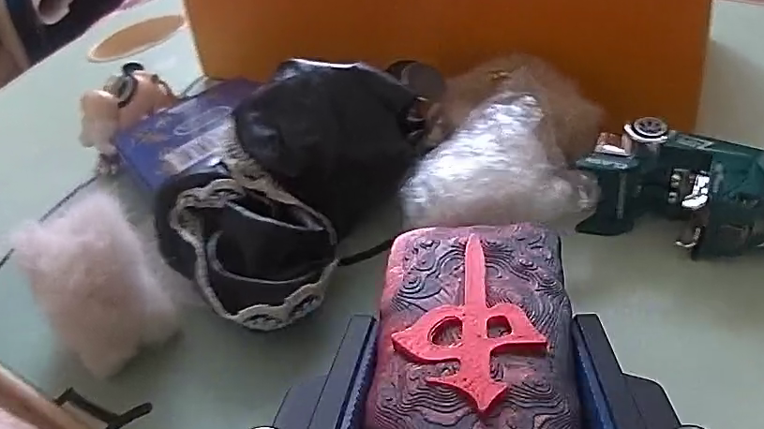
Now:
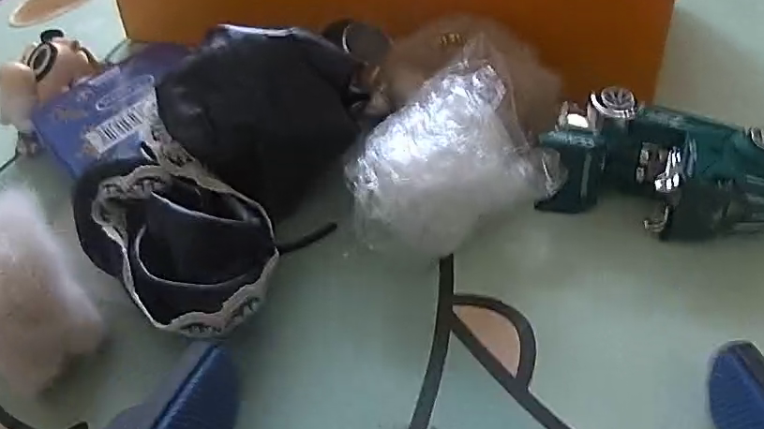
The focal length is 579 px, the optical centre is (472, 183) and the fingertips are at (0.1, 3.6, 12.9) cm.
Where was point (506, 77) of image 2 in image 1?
[546, 105]
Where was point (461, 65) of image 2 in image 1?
[505, 95]
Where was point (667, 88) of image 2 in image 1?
[707, 118]
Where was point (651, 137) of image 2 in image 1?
[683, 161]
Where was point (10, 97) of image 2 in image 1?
[93, 122]
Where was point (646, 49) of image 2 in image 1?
[684, 81]
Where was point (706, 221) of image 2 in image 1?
[733, 239]
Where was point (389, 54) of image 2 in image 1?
[446, 92]
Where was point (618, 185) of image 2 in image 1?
[653, 207]
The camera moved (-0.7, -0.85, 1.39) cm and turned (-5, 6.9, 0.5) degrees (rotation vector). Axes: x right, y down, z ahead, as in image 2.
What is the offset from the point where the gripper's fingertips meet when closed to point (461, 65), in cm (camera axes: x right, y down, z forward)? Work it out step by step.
Same point in image 1: (505, 95)
Lens distortion: small
Without the rotation = (505, 95) rotated by (5, -6.9, -0.5) degrees = (434, 42)
Parallax in x = 434 - 461 = -27 px
Pixels from centre = 434 - 472 = -38 px
Depth = (focal length * move right - pixels from centre * move ahead) / parallax = (579 * (-0.7) - (-38) * 1.39) / (-27) = (-405.3 - (-52.82)) / (-27) = -352.48 / (-27) = 13.1 cm
Right of the camera = (x - centre x) * depth / focal length = (461 - 472) * 13.1 / 579 = -0.2 cm
Down from the camera = (y - centre y) * depth / focal length = (65 - 183) * 13.1 / 579 = -2.7 cm
From the fingertips = (right, down, depth) - fingertips = (-0.2, -2.7, 13.1) - (0.1, 3.6, 12.9) = (-0.3, -6.3, 0.2) cm
Would closing now pinch that exact spot? no
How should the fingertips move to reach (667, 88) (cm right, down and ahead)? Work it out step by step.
Same point in image 1: (707, 118)
Lens distortion: too large to triangulate
Estimated depth: about 20.6 cm
Right of the camera: about 7.3 cm
Down from the camera: about -3.6 cm
From the fingertips = (right, down, depth) - fingertips = (7.3, -3.6, 20.6) - (0.1, 3.6, 12.9) = (7.2, -7.2, 7.7) cm
Would closing now pinch that exact spot? no
